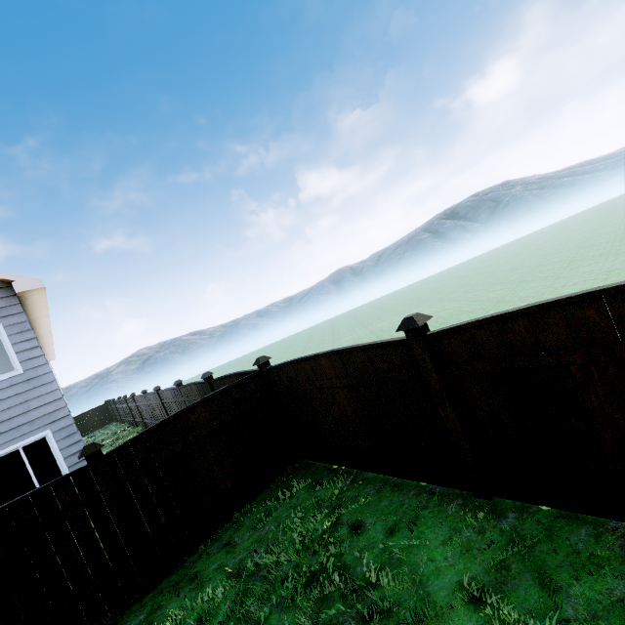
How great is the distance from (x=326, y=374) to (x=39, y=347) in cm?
829

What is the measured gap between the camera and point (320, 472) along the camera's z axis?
561 cm

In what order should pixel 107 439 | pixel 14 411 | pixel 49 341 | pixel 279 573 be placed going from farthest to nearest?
1. pixel 107 439
2. pixel 49 341
3. pixel 14 411
4. pixel 279 573

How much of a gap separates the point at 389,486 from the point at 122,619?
3.94m

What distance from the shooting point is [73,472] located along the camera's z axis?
425 cm

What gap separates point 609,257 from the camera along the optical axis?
42.8 ft

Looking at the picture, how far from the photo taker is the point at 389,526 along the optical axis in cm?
376

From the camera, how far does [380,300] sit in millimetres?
42656

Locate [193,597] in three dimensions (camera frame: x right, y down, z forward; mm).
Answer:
(-1511, 3626, 3980)

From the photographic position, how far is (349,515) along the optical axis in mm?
4242

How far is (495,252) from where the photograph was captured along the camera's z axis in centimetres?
3962

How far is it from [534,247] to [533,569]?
31.3 m

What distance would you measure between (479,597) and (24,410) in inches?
400

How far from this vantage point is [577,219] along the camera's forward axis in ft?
120

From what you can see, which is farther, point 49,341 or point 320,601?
point 49,341

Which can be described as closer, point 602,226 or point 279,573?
point 279,573

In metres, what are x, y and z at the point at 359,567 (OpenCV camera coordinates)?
(0.51, 2.77, 3.38)

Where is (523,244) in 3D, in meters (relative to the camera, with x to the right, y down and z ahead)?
(23.02, -7.39, 34.03)

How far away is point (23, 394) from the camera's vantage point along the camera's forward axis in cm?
798

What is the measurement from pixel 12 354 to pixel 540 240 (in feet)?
127

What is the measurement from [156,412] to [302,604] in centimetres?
1389

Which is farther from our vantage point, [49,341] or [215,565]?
[49,341]

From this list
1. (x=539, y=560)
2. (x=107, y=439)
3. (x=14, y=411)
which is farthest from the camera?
(x=107, y=439)
